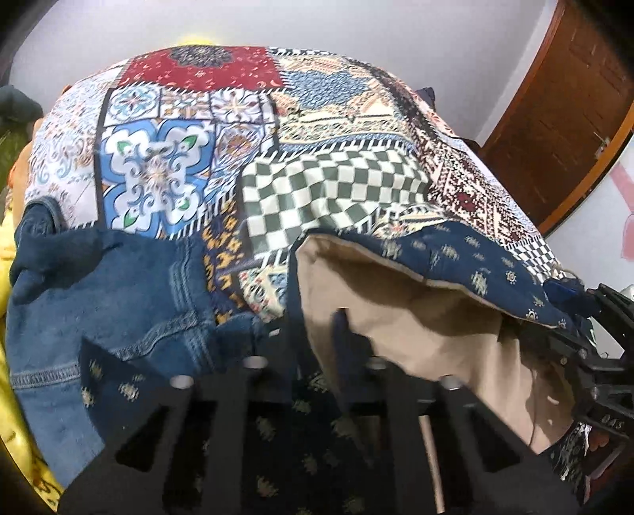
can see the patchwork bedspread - yes
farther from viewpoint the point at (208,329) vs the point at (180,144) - the point at (180,144)
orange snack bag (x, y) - no orange snack bag in view
